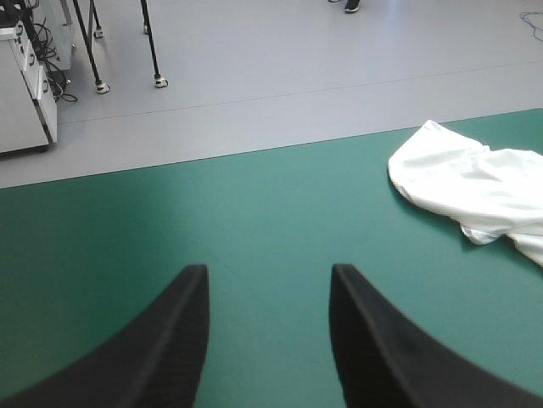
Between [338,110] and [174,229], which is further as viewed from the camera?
[338,110]

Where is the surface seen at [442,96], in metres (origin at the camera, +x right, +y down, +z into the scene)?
(0.977, -0.486, 2.369)

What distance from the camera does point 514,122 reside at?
35.06 inches

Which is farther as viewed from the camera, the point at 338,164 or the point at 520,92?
the point at 520,92

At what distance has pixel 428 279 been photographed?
57.6cm

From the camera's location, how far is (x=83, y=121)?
218.3cm

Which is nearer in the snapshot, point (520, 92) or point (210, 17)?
point (520, 92)

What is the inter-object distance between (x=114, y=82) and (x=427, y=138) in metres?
2.124

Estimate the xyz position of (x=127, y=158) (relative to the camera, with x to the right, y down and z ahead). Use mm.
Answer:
(-650, -114, 1950)

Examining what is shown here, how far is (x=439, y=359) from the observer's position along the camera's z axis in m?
0.072

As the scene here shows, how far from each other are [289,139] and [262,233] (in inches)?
56.89

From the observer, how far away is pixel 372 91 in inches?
95.37

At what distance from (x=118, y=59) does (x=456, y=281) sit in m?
2.635

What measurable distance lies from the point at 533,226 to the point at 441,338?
9.65 inches

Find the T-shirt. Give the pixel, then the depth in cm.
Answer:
[475, 182], 70.7 cm

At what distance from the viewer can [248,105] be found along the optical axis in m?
2.296

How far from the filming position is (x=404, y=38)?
297.6 centimetres

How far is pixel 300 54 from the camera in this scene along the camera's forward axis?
2794 mm
